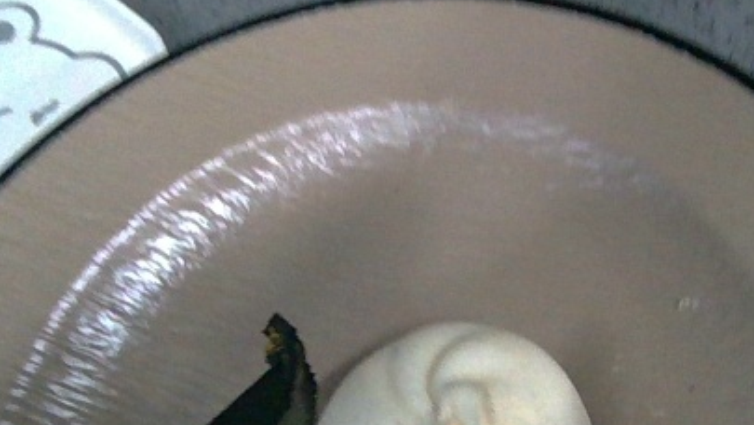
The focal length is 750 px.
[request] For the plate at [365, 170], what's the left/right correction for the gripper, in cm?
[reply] Estimate: 3.7 centimetres to the left.
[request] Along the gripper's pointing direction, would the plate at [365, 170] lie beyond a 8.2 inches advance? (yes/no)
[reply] No
